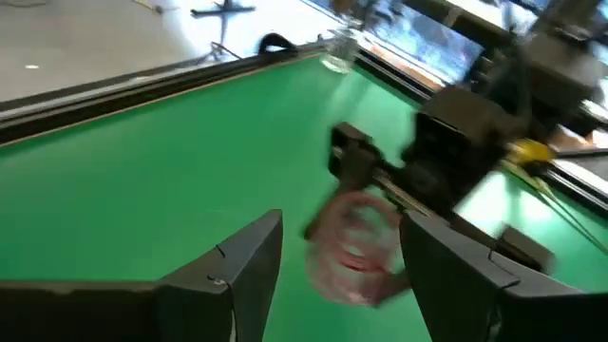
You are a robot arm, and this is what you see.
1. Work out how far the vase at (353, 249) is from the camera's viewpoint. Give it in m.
about 0.188 m
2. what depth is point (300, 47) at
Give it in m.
about 0.671 m
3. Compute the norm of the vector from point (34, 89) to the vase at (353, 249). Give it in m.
about 1.956 m
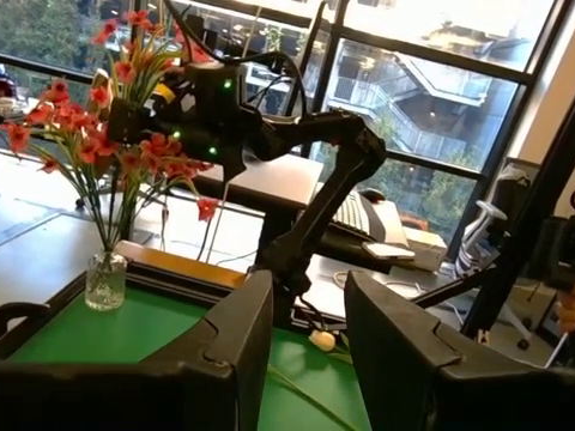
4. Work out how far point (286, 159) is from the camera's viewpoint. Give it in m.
about 1.485 m
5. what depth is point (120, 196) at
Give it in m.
about 0.557 m
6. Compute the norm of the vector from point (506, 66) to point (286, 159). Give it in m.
about 2.763 m
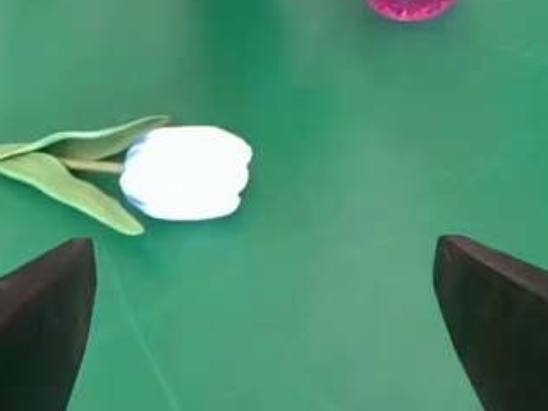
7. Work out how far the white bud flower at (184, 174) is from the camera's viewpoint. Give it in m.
about 0.208 m
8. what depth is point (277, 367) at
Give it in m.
about 0.191 m
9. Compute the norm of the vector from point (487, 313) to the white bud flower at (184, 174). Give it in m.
about 0.134 m
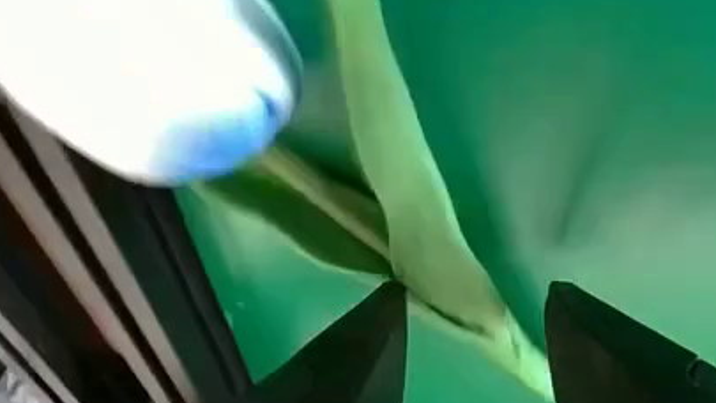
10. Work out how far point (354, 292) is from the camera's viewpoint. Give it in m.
about 0.134 m
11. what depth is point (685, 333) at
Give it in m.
about 0.108 m
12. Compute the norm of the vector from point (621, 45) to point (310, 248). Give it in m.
about 0.066 m
